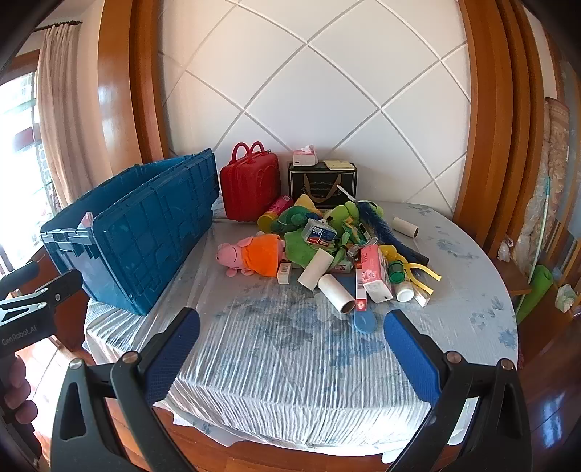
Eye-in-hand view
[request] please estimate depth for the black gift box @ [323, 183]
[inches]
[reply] roughly 33.4 inches
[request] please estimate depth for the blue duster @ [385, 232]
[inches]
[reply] roughly 24.0 inches
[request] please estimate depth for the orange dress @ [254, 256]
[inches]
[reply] roughly 22.5 inches
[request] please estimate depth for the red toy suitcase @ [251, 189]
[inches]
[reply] roughly 29.9 inches
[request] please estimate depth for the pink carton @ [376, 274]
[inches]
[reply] roughly 17.4 inches
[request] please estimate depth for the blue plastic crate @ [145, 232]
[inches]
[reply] roughly 18.0 inches
